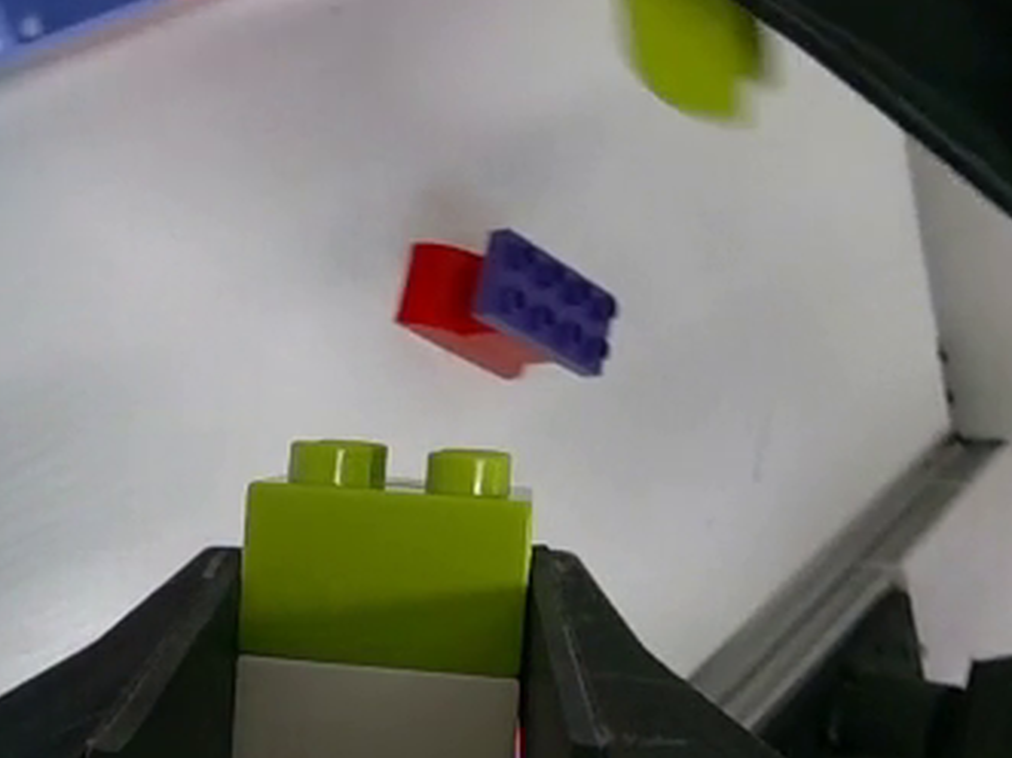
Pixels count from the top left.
Compute the real length of the yellow-green lego seen at (380, 573). Report lengths in centimeters. -> 3.1 cm
For my lab report, what is the width of the yellow-green lego seen at (380, 573) (centimeters)? -> 2.0 cm
